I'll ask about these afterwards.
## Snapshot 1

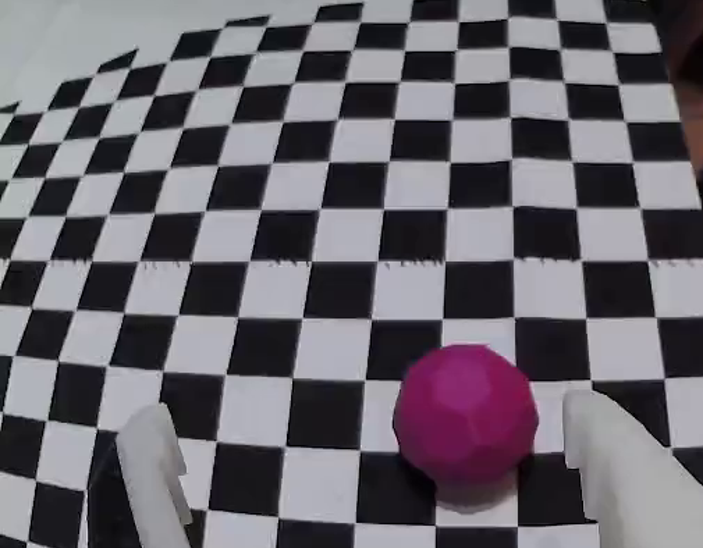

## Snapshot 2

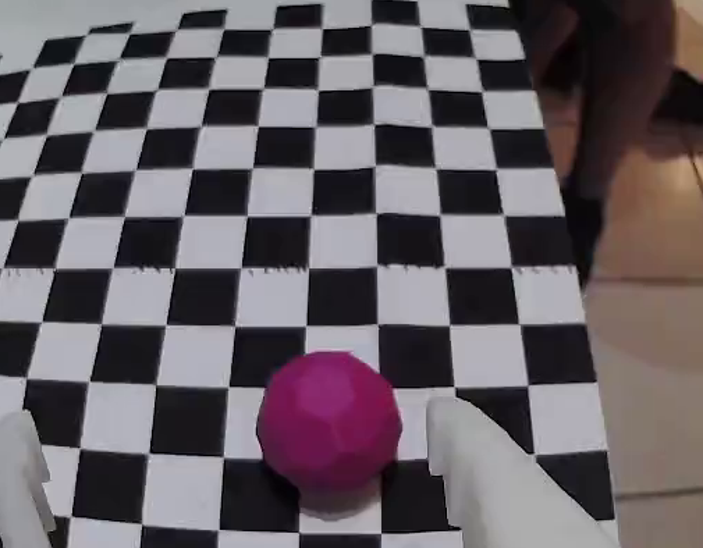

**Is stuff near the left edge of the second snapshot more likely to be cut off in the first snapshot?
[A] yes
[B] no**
[B]

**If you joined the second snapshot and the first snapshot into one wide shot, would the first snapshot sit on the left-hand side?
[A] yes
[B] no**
[A]

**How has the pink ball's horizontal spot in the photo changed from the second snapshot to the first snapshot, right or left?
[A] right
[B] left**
[A]

